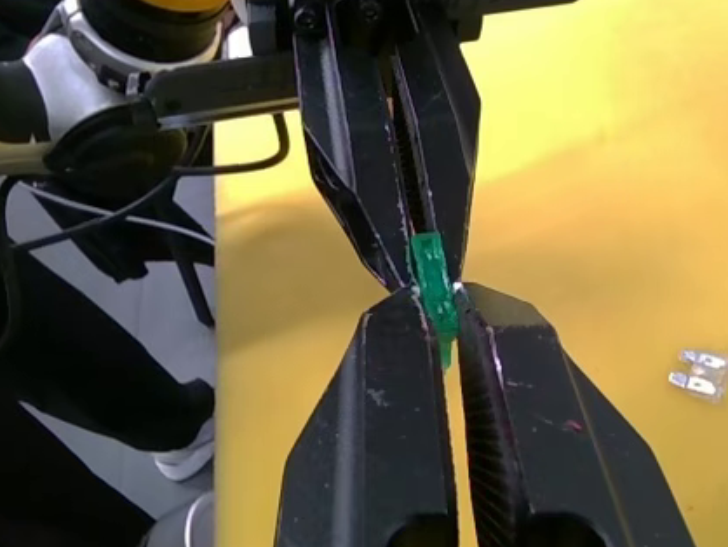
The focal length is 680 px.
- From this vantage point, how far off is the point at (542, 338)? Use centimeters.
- 7.6 cm
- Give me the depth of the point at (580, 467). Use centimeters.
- 6.2 cm
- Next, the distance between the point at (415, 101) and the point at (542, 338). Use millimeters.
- 70 mm
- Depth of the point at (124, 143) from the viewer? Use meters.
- 0.301 m
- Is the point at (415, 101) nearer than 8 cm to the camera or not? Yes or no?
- No
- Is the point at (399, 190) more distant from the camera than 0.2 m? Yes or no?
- No
